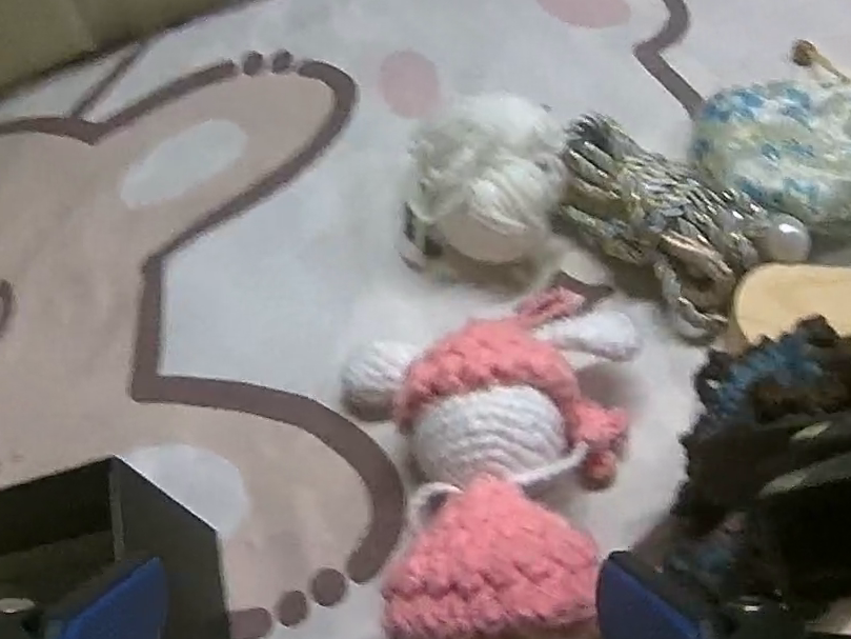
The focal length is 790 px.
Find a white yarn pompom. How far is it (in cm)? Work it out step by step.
Location: (490, 187)
Edges: (471, 263), (500, 93)
Apparent size = √((500 − 471)² + (263 − 93)²) = 172 px
Physical size ≈ 6.2 cm
Depth = focal length × physical size ÷ apparent size = 790 × 6.2 ÷ 172 = 28.5 cm
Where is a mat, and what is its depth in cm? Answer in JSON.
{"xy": [217, 287], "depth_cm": 30.9}
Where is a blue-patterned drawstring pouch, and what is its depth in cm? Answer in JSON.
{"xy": [806, 161], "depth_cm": 26.1}
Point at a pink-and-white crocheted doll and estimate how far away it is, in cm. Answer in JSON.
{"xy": [490, 456], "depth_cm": 21.6}
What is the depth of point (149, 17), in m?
0.401
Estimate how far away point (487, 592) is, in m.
0.189
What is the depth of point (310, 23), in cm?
38.0
